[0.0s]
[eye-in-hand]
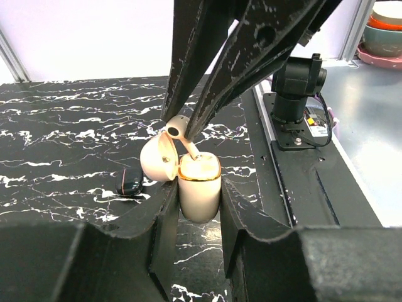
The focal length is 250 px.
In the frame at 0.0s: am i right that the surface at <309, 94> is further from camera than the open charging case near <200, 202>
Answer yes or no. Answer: yes
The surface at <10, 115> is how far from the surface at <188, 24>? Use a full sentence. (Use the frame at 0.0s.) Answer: The estimated distance from the surface at <10, 115> to the surface at <188, 24> is 26.8in.
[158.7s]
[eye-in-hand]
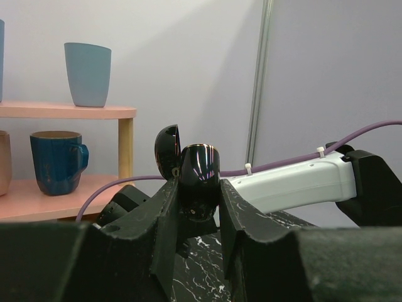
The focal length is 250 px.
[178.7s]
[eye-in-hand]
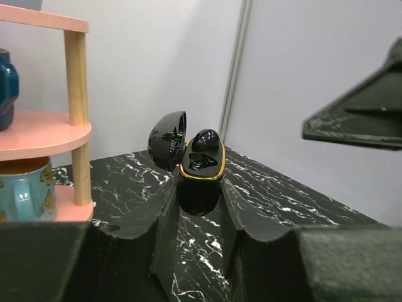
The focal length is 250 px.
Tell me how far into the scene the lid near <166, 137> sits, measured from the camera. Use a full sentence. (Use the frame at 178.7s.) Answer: The distance from the camera to the lid near <166, 137> comes out to 4.6in.
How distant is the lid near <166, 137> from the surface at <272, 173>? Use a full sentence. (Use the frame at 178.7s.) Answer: The segment joining the surface at <272, 173> and the lid near <166, 137> has a length of 29.3in.
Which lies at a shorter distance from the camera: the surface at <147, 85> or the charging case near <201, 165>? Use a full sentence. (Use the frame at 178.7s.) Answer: The surface at <147, 85> and the charging case near <201, 165> differ in depth, and the closer of them is the charging case near <201, 165>.
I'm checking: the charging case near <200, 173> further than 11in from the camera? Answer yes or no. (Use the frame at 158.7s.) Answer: no
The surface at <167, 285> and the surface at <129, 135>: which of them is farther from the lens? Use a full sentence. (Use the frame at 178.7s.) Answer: Of the surface at <167, 285> and the surface at <129, 135>, the one with the larger depth is the surface at <129, 135>.
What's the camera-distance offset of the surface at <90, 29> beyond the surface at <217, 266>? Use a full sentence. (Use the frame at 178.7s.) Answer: Behind the surface at <217, 266>, at a greater camera distance, sits the surface at <90, 29>, by 5.7in.
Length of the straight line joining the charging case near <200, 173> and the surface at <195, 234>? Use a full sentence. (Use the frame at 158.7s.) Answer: Taking depth into account, the charging case near <200, 173> and the surface at <195, 234> are 8.1in apart.
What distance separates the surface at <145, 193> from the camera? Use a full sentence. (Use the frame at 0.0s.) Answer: The z-distance from the camera to the surface at <145, 193> is 16.0in.
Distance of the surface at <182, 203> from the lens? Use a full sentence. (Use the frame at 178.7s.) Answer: The surface at <182, 203> appears at a camera distance of 5.2in.
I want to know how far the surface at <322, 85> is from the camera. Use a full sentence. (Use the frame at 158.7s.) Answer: The distance from the camera to the surface at <322, 85> comes out to 32.9in.
